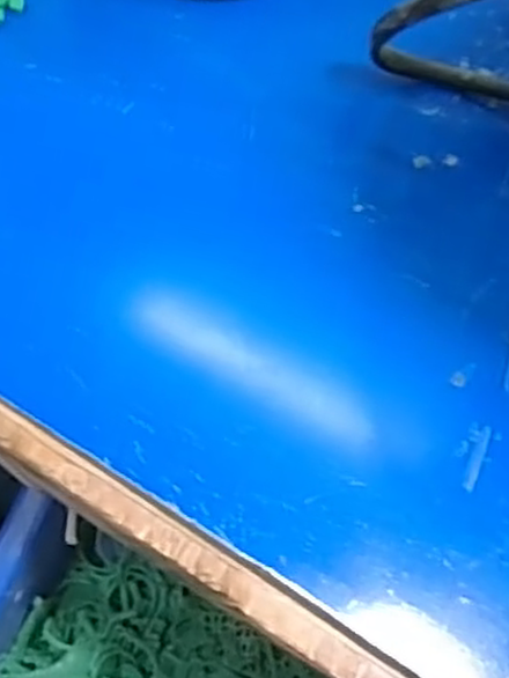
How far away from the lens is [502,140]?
32.1 centimetres

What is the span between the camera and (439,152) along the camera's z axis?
0.315m

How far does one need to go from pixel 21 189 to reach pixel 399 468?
156 mm

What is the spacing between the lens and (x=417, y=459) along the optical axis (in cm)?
25.8

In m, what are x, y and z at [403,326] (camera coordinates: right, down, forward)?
(0.048, -0.004, 0.280)

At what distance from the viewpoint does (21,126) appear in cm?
29.7

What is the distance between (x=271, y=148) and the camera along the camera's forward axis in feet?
1.007

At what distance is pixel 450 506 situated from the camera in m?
0.252

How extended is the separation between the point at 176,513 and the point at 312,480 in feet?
0.134

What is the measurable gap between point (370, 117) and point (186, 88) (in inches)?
2.76

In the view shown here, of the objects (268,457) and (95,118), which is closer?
(268,457)

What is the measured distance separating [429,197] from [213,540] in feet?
0.479

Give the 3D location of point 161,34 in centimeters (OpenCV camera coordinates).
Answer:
(-3.7, -12.0, 32.6)

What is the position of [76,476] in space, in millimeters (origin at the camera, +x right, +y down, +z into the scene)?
(-53, 40, 247)

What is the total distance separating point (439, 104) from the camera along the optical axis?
32.5 cm

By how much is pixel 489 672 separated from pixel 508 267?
130 millimetres

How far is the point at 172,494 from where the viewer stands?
24.4 centimetres

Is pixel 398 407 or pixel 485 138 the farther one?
pixel 485 138

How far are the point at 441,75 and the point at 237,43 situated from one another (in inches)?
3.08

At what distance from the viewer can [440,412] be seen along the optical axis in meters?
0.266
